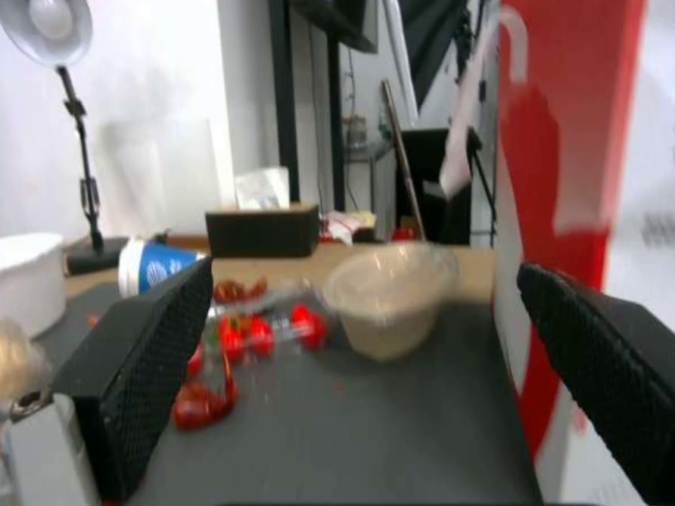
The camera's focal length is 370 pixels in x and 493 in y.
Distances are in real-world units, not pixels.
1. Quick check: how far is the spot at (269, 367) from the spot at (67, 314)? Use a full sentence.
The real-world distance between the spot at (269, 367) and the spot at (67, 314) is approximately 40.1cm.
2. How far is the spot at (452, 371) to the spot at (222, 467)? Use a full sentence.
The distance from the spot at (452, 371) to the spot at (222, 467) is 24.4cm.
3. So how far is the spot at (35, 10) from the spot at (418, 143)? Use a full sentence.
Taking depth into account, the spot at (35, 10) and the spot at (418, 143) are 237.4cm apart.
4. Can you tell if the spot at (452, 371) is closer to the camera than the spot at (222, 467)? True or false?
false
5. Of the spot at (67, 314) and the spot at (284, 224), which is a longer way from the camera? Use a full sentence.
Between the spot at (67, 314) and the spot at (284, 224), the object deeper in the scene is the spot at (284, 224).
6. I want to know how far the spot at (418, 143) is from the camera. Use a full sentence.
The distance from the camera to the spot at (418, 143) is 267.9cm.
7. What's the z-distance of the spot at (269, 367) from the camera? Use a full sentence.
The camera sees the spot at (269, 367) at a depth of 42.7cm.
